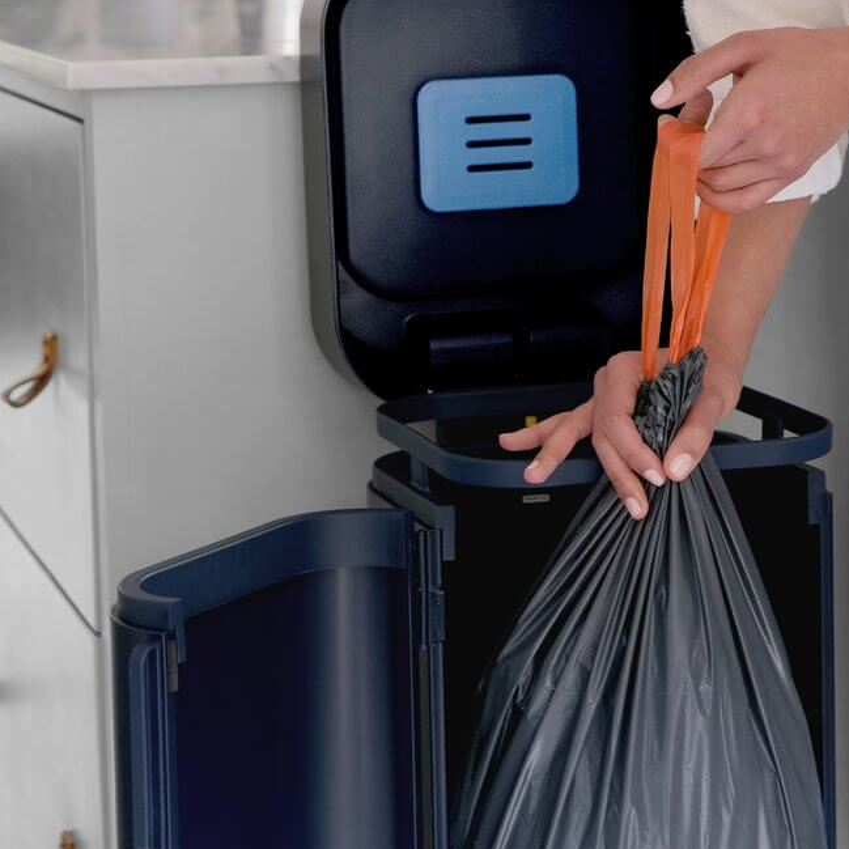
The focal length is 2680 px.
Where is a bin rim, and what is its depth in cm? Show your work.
Position in the image: (584, 470)
Edges: (380, 431), (831, 438)
Size in pixels = sqrt((831 - 380)^2 + (438 - 431)^2) = 451 px
Actual size: about 26.6 cm
Distance = focal length * actual size / size in pixels = 2680 * 26.6 / 451 = 158.1 cm
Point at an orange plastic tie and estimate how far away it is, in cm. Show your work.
Position in the image: (683, 246)
Edges: (673, 359), (683, 123)
Size in pixels = sqrt((683 - 673)^2 + (359 - 123)^2) = 236 px
Actual size: about 12.9 cm
Distance = focal length * actual size / size in pixels = 2680 * 12.9 / 236 = 146.5 cm
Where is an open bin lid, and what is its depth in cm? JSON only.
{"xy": [483, 151], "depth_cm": 166.2}
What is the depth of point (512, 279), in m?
1.691
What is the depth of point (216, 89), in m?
1.631
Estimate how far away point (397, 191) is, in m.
1.641
